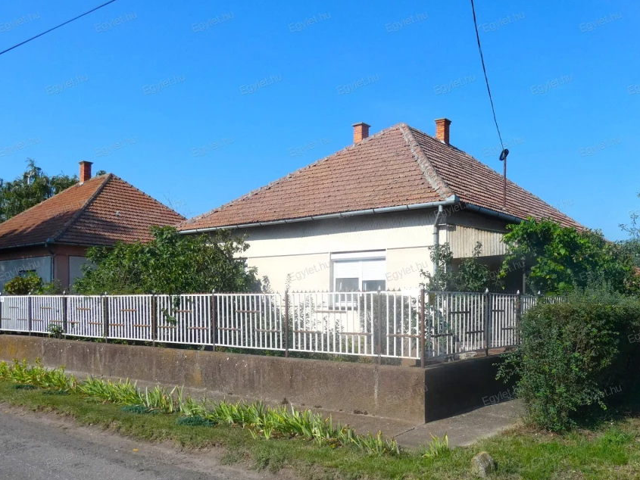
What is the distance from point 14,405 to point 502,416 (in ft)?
24.4

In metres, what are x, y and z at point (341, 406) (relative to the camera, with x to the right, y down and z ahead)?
(0.30, 2.28, 8.90)

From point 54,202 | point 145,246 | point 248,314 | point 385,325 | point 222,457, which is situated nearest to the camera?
point 222,457

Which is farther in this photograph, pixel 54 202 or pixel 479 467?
pixel 54 202

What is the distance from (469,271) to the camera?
1173 centimetres

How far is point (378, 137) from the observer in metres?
16.3

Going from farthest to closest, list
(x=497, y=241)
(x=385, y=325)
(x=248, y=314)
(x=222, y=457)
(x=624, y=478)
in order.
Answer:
(x=497, y=241) → (x=248, y=314) → (x=385, y=325) → (x=222, y=457) → (x=624, y=478)

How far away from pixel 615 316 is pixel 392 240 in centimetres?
516

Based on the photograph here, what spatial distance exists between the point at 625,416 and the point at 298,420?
13.9 feet

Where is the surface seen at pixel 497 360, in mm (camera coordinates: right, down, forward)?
(2690, 1833, 9806)

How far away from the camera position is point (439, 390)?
329 inches

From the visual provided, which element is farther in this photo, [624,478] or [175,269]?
[175,269]

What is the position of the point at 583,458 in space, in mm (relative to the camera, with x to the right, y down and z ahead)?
(2577, 2136, 6291)

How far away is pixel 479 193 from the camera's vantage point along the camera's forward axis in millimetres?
13786

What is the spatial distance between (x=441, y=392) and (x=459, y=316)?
1.25 metres

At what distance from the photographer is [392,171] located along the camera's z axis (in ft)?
45.7

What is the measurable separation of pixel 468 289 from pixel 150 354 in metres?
5.88

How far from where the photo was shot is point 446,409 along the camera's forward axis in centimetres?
851

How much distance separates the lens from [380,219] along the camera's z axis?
41.7ft

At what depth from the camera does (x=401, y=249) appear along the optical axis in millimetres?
12390

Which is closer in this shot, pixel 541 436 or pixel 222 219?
pixel 541 436

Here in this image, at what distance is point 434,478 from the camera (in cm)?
584

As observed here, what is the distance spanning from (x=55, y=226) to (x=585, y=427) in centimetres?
1906
